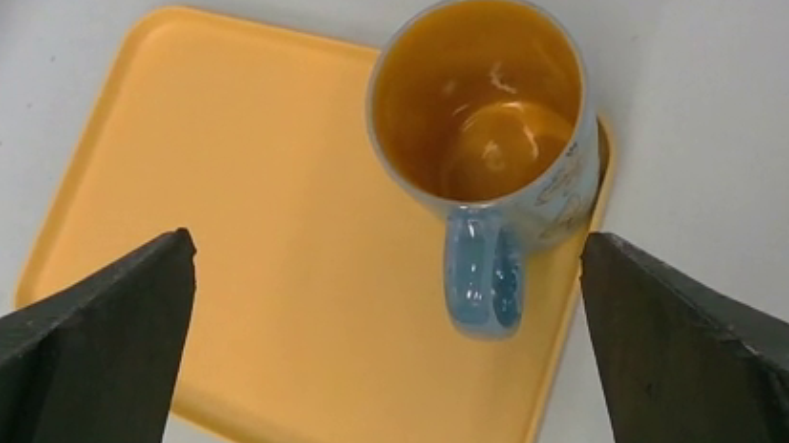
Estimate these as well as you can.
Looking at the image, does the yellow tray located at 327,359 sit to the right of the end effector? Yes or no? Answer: no
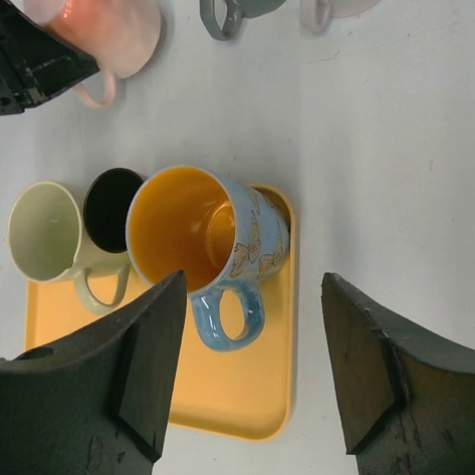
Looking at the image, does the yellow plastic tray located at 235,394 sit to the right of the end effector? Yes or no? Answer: no
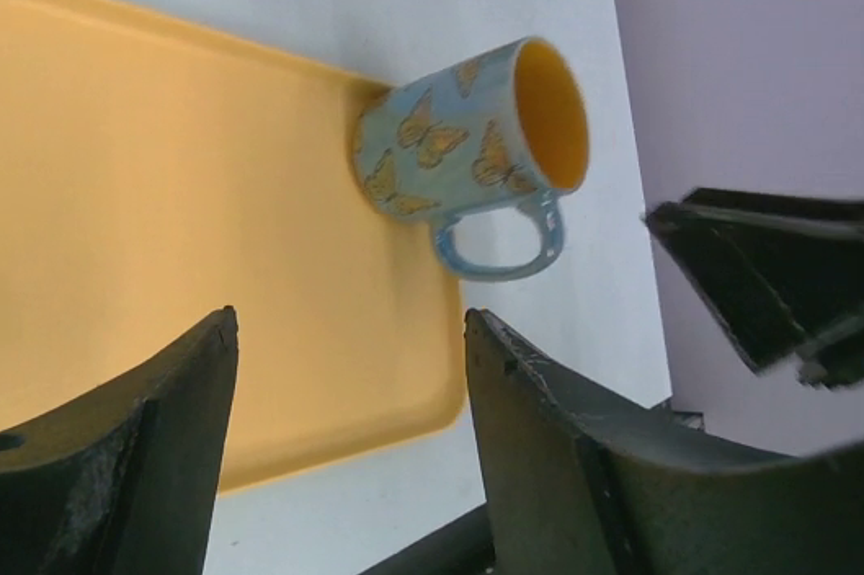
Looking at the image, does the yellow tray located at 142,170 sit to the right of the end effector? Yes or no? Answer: no
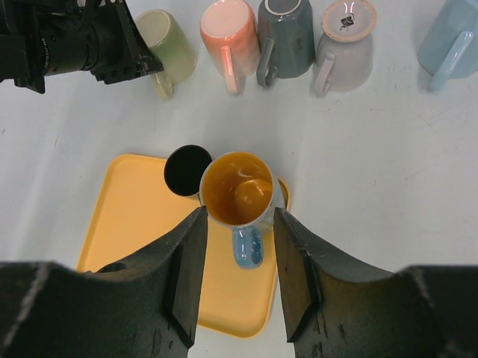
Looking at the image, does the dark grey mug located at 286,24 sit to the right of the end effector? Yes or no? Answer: yes
